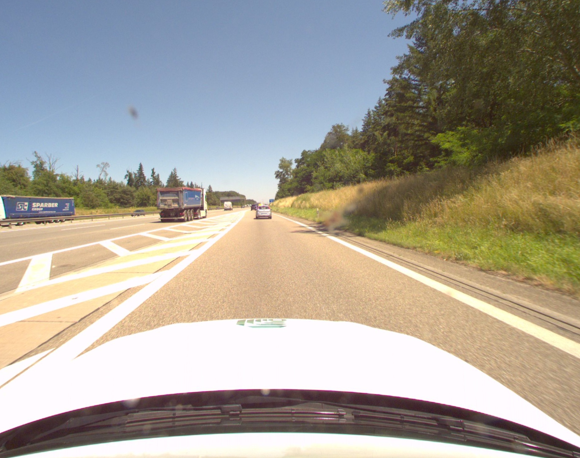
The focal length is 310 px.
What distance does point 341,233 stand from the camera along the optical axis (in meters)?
15.8

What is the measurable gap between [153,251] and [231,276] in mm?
4925

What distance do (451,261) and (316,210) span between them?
25118 mm

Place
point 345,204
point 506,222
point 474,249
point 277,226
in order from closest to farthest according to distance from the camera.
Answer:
point 506,222, point 474,249, point 277,226, point 345,204

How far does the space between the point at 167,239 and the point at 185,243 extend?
83.7 inches

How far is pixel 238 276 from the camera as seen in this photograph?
6.65 meters

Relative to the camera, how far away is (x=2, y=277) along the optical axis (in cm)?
657

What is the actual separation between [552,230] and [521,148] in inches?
458

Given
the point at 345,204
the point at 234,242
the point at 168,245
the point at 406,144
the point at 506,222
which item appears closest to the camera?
the point at 506,222

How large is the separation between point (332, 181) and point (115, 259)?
50.8m

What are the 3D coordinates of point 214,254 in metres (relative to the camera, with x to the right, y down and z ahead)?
(-2.45, 0.78, 9.65)

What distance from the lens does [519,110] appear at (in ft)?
51.6

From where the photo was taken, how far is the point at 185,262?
8280 millimetres

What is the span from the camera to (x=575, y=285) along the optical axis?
536 centimetres

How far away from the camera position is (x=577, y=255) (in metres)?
6.43

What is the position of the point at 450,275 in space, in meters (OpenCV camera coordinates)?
(3.21, 0.91, 6.76)

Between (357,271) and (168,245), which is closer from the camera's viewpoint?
(357,271)

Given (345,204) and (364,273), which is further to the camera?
(345,204)

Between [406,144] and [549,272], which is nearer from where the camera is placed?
[549,272]

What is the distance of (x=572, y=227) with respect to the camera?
7.26m

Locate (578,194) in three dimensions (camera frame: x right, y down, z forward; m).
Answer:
(7.04, -0.89, 8.36)

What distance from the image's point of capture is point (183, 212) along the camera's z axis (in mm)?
28378

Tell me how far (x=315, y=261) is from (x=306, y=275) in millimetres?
1565
